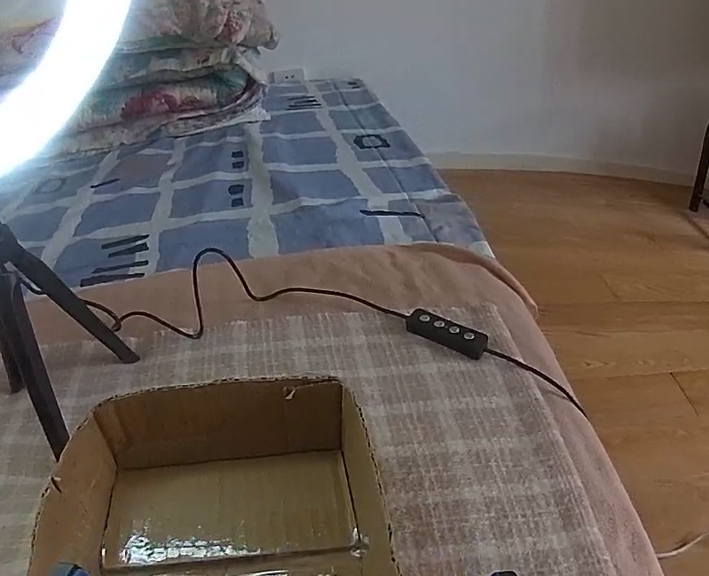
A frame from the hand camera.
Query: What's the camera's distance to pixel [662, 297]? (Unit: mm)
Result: 1141 mm
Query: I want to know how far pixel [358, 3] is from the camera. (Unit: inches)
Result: 55.8 in
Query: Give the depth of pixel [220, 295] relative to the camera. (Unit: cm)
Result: 51.6 cm
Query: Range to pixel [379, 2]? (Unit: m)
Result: 1.420 m
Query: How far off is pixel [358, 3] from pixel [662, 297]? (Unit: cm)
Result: 108.9 cm
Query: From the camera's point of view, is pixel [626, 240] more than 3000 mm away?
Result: nope
